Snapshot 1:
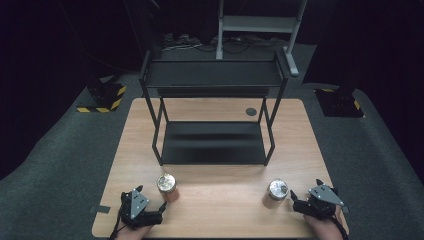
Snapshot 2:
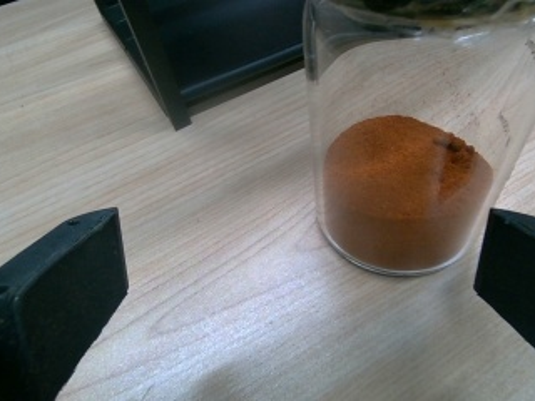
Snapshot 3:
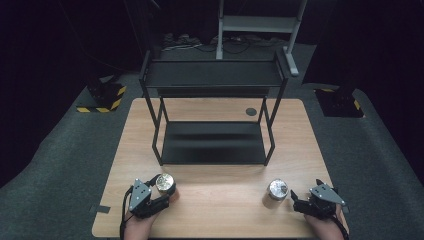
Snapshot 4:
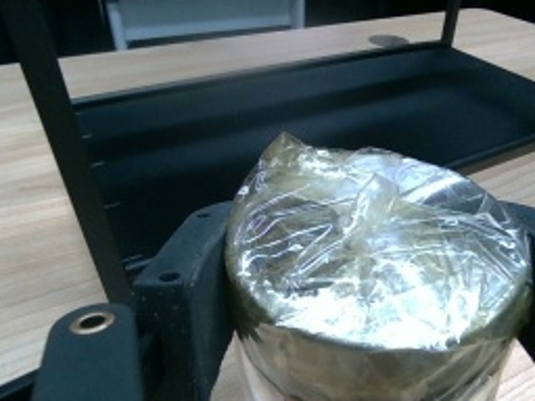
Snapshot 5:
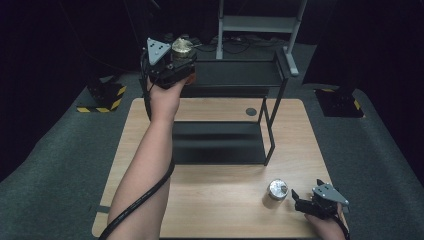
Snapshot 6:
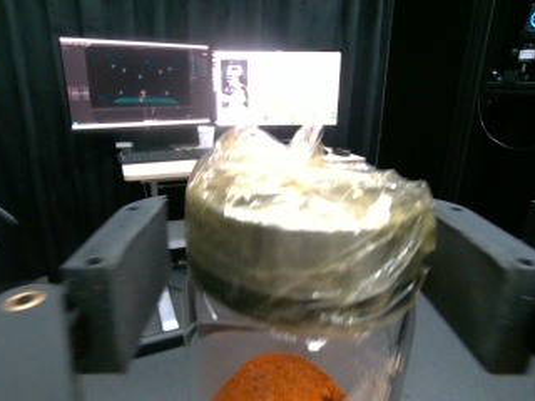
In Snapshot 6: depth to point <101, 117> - 161.3 cm
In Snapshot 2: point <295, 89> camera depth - 22.3 cm
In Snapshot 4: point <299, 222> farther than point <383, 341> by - 2.2 cm
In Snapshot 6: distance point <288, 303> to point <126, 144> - 184.7 cm
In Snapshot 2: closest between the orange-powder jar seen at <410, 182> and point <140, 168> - The orange-powder jar seen at <410, 182>
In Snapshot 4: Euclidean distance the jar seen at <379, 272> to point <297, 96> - 28.2 cm
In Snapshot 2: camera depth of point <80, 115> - 23.5 cm
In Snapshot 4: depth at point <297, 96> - 33.8 cm
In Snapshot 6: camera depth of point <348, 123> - 224.5 cm
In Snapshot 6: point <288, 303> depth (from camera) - 6.1 cm
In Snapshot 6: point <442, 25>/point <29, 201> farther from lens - Point <29, 201>
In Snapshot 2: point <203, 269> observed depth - 14.4 cm
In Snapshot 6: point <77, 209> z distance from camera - 185.4 cm
